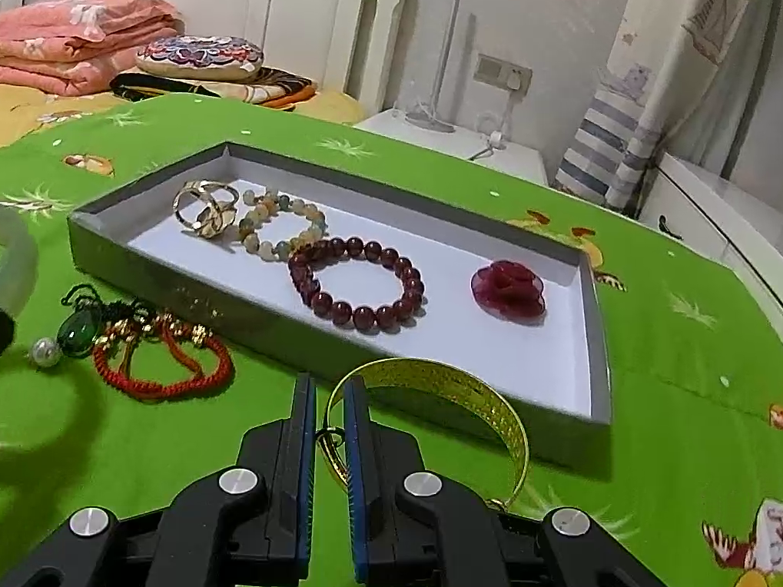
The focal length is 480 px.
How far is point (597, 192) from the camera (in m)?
1.00
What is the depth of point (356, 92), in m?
1.47
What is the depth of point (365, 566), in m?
0.06
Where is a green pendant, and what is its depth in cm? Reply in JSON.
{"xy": [82, 326], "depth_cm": 20.7}
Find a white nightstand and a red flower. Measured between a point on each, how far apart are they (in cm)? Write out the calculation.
White nightstand: at (517, 160), depth ≈ 117.9 cm
Red flower: at (509, 289), depth ≈ 26.5 cm
Offset across the image ≈ 51.2 cm
Depth offset = 117.9 - 26.5 = 91.4 cm
Straight-line distance = sqrt(offset across the image^2 + depth offset^2) = sqrt(51.2^2 + 91.4^2) = 104.8 cm
